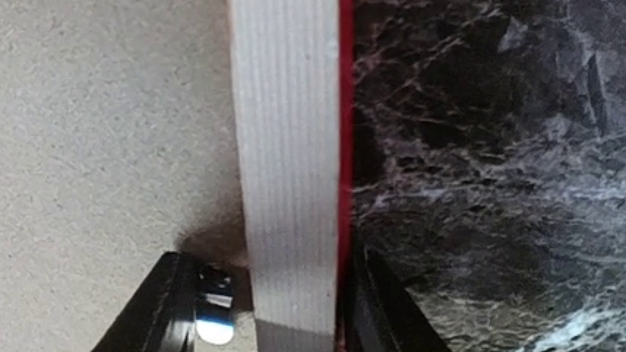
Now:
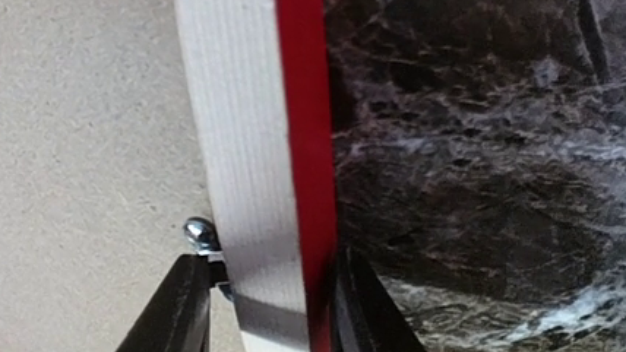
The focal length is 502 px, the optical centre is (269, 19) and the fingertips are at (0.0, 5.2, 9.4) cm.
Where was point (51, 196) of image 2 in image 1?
[47, 241]
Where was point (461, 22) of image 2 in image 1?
[487, 86]
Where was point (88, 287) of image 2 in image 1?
[79, 332]
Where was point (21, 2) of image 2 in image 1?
[31, 40]
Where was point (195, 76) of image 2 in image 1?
[245, 122]
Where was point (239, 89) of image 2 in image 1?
[292, 134]
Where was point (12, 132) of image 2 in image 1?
[6, 174]
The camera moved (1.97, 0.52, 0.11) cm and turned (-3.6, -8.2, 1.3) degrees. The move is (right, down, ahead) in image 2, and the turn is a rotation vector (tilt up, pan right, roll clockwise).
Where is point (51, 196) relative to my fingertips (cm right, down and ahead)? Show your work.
Same point in image 1: (47, 241)
Lens distortion: large, but it has little effect on this depth
Without the rotation = (47, 241) rotated by (3.6, 8.2, -1.3) degrees = (137, 198)
Shift in x = 137 - 51 = 86 px
Pixels from centre = 137 - 269 = -132 px
Depth = (focal length * move right - pixels from centre * move ahead) / shift = (502 * 1.97 - (-132) * 0.11) / 86 = (988.94 - (-14.52)) / 86 = 1003.46 / 86 = 11.7 cm
Right of the camera ≈ -5.6 cm
Down from the camera ≈ 4.6 cm
From the fingertips = (right, down, depth) - fingertips = (-5.6, 4.6, 11.7) - (0.0, 5.2, 9.4) = (-5.6, -0.6, 2.3) cm
If I closed now, would that point be between the fingertips? no
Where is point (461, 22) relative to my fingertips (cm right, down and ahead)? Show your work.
Same point in image 1: (487, 86)
Lens distortion: too large to triangulate
Depth ≈ 7.5 cm
Right of the camera = (x - centre x) * depth / focal length = (461 - 269) * 7.5 / 502 = 2.9 cm
Down from the camera = (y - centre y) * depth / focal length = (22 - 19) * 7.5 / 502 = 0.0 cm
From the fingertips = (right, down, depth) - fingertips = (2.9, 0.0, 7.5) - (0.0, 5.2, 9.4) = (2.9, -5.2, -1.9) cm
If I closed now, would that point be between the fingertips? no
